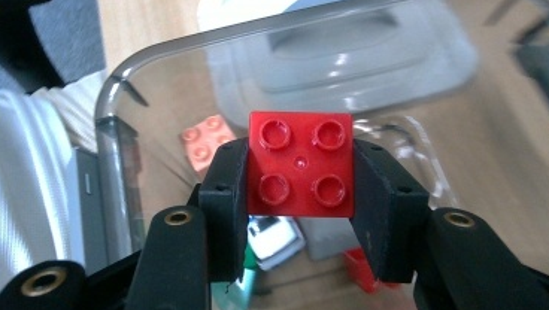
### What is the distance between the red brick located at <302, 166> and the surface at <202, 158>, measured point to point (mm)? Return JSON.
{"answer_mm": 111}

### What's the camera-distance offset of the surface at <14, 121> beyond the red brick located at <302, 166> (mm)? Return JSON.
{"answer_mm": 195}

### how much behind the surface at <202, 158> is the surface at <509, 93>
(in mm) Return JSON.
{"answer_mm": 100}

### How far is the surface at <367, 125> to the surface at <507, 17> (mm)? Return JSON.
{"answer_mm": 123}

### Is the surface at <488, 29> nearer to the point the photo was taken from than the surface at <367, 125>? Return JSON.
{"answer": true}

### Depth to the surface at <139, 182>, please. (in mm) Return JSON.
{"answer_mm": 159}

